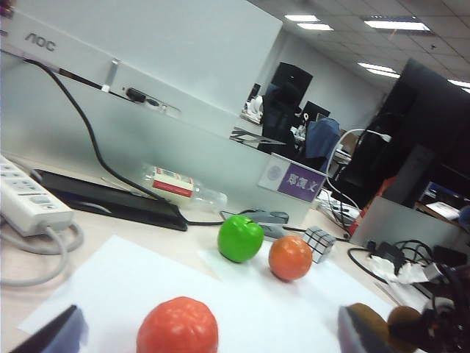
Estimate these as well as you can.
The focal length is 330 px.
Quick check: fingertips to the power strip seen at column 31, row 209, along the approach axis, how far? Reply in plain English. Looking down the gripper's axis, the fingertips are behind the power strip seen at column 31, row 209 by 26.4 centimetres.
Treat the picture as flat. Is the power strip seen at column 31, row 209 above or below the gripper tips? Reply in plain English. The power strip seen at column 31, row 209 appears above the gripper tips in the picture.
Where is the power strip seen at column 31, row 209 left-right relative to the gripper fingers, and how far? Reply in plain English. With respect to the gripper tips, the lateral displacement of the power strip seen at column 31, row 209 is 24.3 centimetres left.
